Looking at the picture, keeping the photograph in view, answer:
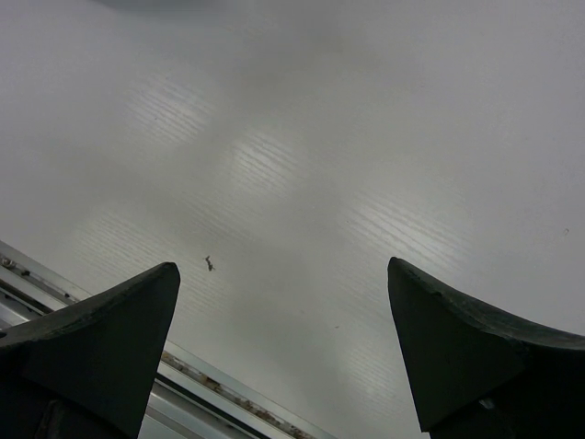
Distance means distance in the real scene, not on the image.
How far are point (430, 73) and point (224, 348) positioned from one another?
0.920ft

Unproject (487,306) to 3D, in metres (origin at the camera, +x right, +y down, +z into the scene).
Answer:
(0.051, 0.023, 0.095)

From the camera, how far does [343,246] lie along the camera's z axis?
293 millimetres

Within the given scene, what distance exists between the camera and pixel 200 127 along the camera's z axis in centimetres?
29.8

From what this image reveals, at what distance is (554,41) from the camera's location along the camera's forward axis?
0.980ft

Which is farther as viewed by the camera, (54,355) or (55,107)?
(55,107)

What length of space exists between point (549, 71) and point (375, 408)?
310mm

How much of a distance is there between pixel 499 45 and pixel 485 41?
1.3cm

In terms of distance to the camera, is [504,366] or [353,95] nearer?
[504,366]

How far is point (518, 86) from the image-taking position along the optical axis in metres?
0.297

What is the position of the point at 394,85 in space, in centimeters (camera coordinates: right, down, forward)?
(8.4, -11.1, 29.8)

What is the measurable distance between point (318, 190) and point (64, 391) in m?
0.237

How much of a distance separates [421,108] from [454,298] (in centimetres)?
23.7

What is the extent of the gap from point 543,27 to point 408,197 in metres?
0.182

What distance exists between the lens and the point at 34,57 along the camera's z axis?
0.992ft

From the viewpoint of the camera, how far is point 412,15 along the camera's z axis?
0.301 meters

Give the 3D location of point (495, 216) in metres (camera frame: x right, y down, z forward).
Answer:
(0.165, -0.002, 0.292)

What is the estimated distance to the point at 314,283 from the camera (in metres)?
0.292

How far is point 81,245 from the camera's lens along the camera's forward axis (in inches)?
11.62

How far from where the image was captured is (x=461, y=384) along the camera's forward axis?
0.084 m
